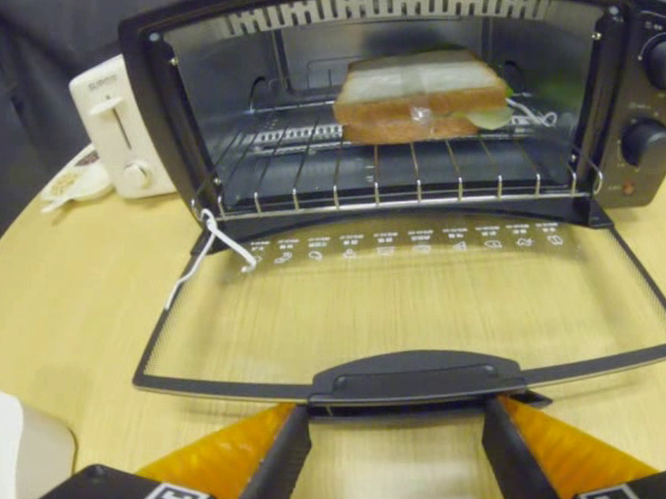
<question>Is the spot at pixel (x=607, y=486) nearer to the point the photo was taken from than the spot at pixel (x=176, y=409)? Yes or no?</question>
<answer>Yes</answer>
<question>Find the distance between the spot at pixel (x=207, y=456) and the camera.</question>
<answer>101 millimeters</answer>
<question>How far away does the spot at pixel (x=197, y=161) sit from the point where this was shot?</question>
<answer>215 millimeters</answer>
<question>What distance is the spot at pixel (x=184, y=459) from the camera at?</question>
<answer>97 millimeters</answer>
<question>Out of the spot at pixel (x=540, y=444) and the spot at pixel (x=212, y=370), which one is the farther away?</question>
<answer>The spot at pixel (x=212, y=370)</answer>
